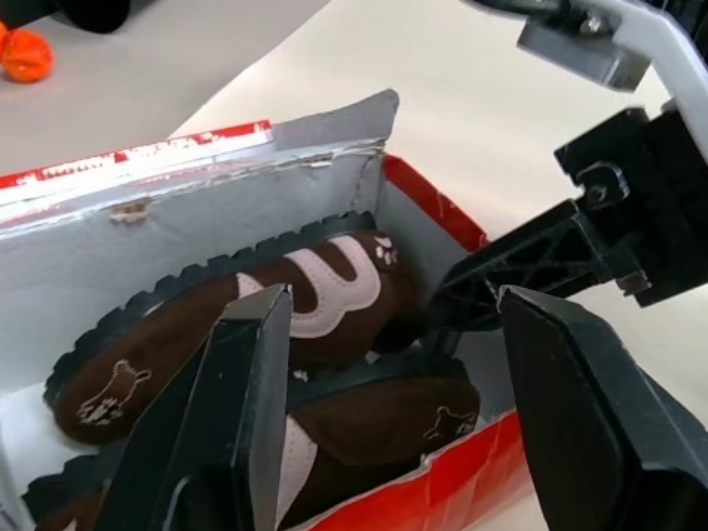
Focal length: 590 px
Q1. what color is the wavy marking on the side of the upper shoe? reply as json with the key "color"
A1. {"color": "light pink"}

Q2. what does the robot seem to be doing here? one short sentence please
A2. it seems to be putting shoes into a box or taking them out.

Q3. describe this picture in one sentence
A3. black gripper fingers are over an open red and grey box holding brown shoes with pink details, on a pale surface.

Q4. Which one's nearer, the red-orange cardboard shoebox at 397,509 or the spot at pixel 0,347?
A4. The red-orange cardboard shoebox at 397,509 is in front.

